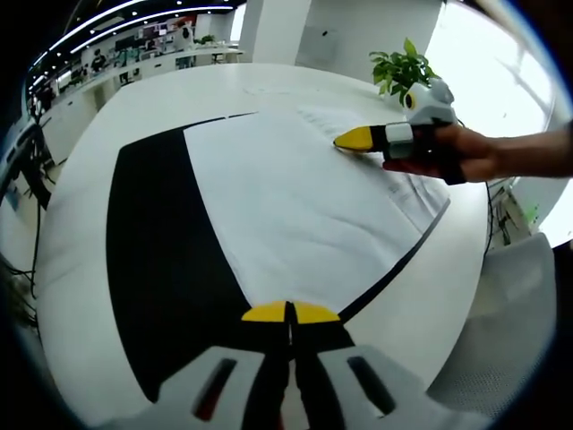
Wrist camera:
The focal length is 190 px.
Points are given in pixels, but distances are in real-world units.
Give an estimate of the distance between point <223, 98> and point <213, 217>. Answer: ~320 mm
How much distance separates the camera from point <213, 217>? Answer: ~153 mm
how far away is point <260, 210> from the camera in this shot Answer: ~166 mm
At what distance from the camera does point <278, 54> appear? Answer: ~2015 mm
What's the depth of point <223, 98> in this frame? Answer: ~333 mm
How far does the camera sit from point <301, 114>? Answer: ~305 mm
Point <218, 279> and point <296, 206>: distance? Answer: ~94 mm
